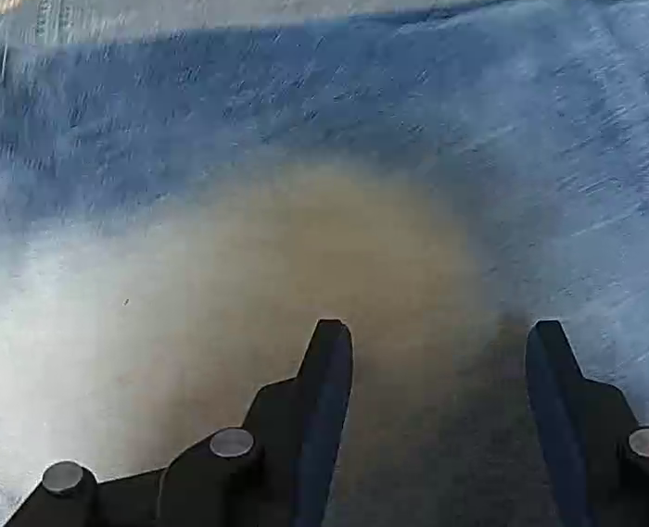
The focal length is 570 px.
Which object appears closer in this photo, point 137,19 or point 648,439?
point 648,439

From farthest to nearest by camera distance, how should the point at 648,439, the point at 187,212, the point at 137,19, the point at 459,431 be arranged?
the point at 137,19 → the point at 187,212 → the point at 459,431 → the point at 648,439

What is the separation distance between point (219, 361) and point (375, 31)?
110 millimetres

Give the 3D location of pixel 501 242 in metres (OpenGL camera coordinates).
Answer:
(0.046, 0.005, -0.145)

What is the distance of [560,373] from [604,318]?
0.162 feet

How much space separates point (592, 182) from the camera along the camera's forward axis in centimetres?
14.8

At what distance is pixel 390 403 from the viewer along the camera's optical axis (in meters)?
0.13

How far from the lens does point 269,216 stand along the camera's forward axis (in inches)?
6.08

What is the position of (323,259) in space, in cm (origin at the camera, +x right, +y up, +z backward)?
(0.0, 0.1, -15.0)

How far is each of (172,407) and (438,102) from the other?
0.371 ft

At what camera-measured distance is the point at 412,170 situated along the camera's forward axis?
0.509 feet

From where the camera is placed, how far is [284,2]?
200 mm

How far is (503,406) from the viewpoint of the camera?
0.428 ft

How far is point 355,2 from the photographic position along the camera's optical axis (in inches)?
7.75

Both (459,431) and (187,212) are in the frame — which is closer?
(459,431)

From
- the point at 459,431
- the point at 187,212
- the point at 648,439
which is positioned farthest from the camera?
the point at 187,212

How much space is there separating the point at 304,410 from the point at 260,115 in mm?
99

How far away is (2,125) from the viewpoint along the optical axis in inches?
7.15

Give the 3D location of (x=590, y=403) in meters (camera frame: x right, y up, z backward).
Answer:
(0.044, -0.025, -0.087)

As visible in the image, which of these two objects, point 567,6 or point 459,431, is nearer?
point 459,431

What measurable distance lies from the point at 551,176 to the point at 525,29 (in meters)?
0.06

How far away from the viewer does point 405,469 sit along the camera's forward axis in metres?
0.13

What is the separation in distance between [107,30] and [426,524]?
203 millimetres
